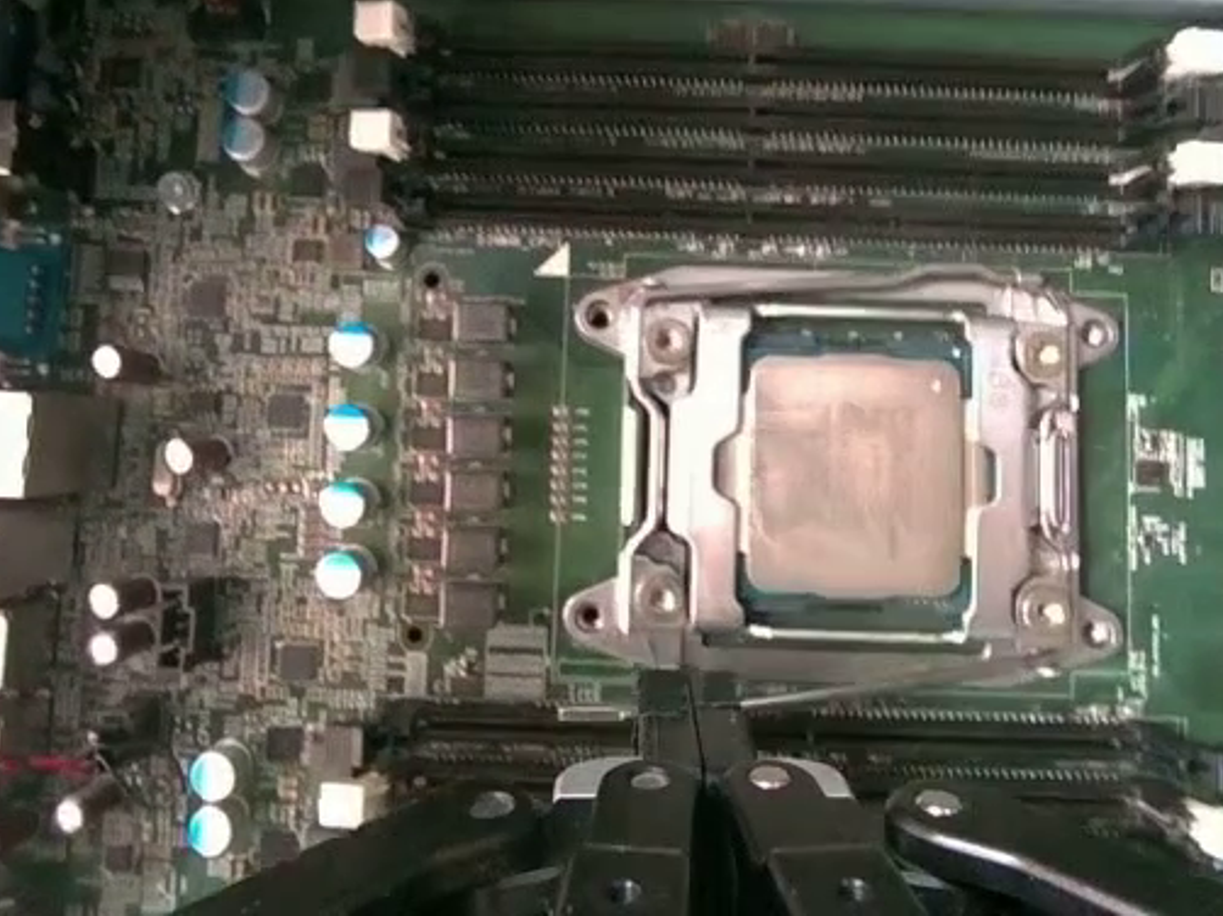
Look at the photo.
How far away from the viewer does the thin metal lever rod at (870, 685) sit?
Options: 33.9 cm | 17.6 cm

17.6 cm

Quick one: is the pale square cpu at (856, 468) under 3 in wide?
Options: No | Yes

Yes

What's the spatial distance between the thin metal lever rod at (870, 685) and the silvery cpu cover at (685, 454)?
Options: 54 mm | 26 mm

54 mm

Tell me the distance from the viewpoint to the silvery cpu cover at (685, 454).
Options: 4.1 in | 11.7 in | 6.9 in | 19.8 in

6.9 in

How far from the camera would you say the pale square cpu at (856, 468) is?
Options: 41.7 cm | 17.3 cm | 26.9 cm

17.3 cm

